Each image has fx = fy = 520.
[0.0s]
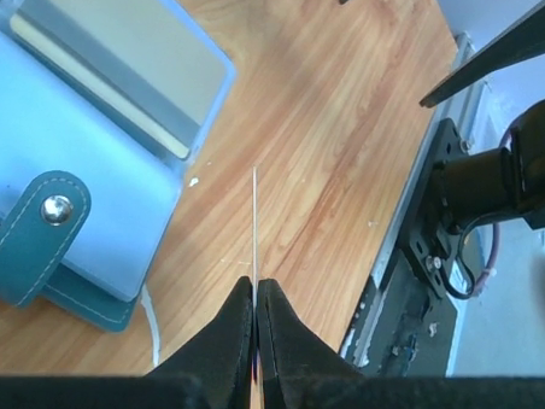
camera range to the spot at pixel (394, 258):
39 centimeters
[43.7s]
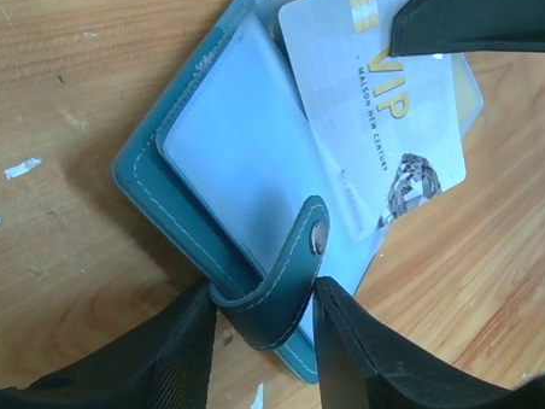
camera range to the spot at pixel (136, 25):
14 centimeters
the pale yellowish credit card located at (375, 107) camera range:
18 centimeters
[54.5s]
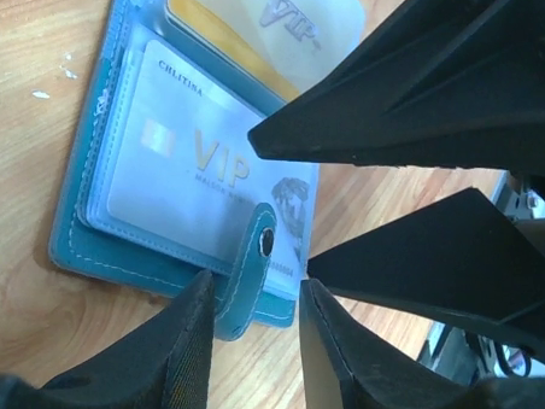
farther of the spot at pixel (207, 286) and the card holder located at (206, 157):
the card holder located at (206, 157)
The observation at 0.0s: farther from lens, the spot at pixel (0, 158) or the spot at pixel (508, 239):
the spot at pixel (508, 239)
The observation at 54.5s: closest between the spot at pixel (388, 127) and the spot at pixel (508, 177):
the spot at pixel (388, 127)
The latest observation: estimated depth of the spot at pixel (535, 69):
13 centimeters
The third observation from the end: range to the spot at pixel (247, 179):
28 centimeters
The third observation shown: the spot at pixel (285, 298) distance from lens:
19 centimeters
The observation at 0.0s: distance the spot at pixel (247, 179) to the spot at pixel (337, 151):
10 centimeters
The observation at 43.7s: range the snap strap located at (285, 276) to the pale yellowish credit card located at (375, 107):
7 centimeters
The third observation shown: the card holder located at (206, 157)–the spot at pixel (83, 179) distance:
4 centimeters
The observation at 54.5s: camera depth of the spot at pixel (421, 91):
14 centimeters
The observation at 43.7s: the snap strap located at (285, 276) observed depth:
14 centimeters
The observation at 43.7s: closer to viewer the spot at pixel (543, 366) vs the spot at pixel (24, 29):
the spot at pixel (24, 29)
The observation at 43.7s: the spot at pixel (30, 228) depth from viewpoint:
12 centimeters
